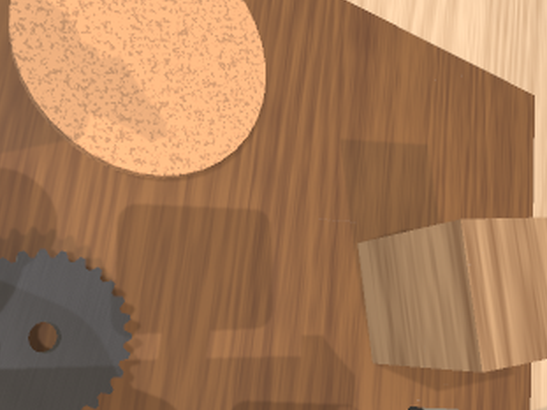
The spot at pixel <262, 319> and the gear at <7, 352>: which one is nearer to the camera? gear at <7, 352>
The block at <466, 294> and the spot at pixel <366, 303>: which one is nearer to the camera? block at <466, 294>
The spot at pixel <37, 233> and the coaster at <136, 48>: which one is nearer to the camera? spot at pixel <37, 233>
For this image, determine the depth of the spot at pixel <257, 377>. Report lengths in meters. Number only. 0.188
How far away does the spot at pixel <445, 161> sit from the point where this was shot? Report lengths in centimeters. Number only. 27.0
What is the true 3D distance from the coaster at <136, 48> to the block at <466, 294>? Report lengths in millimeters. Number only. 148
